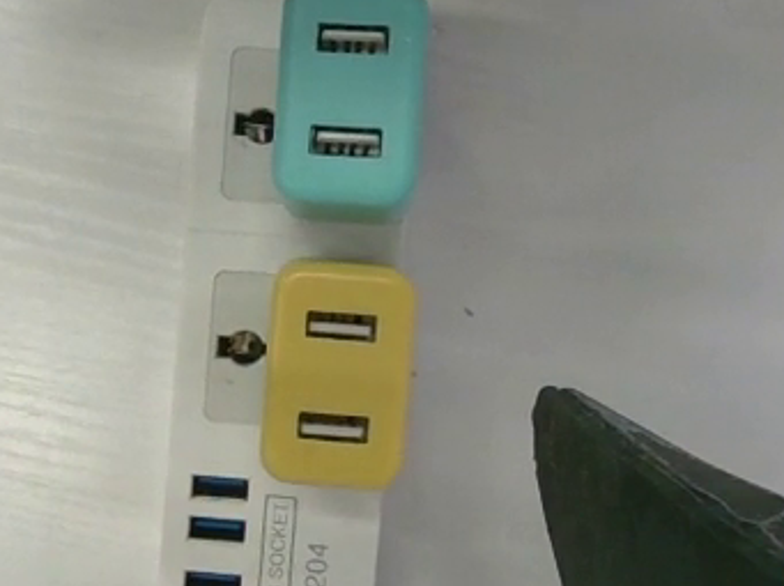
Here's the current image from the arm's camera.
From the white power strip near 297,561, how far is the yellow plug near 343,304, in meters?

The distance is about 0.075 m.

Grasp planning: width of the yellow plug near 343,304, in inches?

1.0 in wide.

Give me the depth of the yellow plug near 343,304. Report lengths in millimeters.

That's 175 mm.

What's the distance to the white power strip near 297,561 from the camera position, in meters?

The depth is 0.222 m.

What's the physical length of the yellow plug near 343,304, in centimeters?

4.0 cm, roughly.

